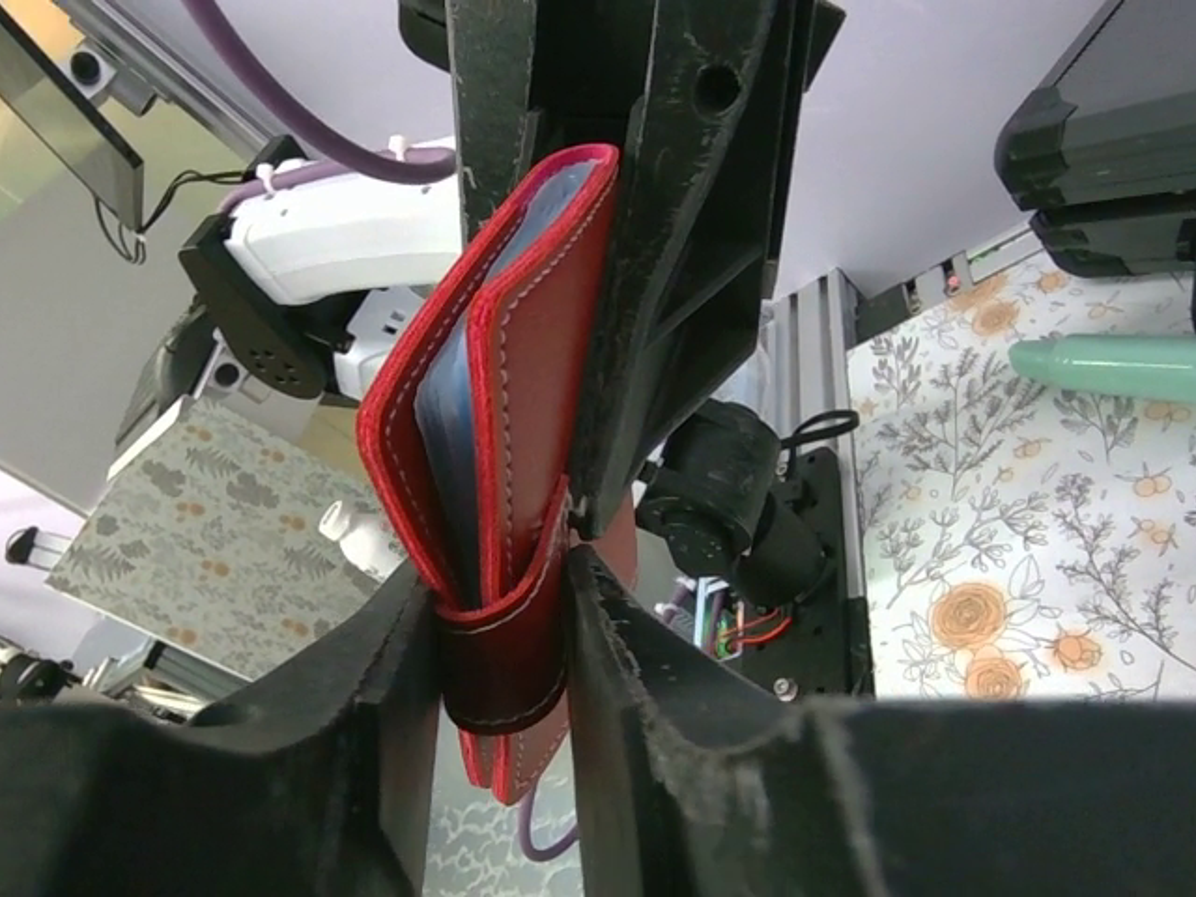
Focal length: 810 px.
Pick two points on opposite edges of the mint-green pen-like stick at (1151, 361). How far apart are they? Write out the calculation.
Real size ≈ 3.1 cm
Edge pixels: (1150, 398), (1152, 336)
Size in the image = √((1152 − 1150)² + (398 − 336)²) = 62 px
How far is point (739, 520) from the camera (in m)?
0.445
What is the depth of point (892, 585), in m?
0.474
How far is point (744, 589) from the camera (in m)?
0.503
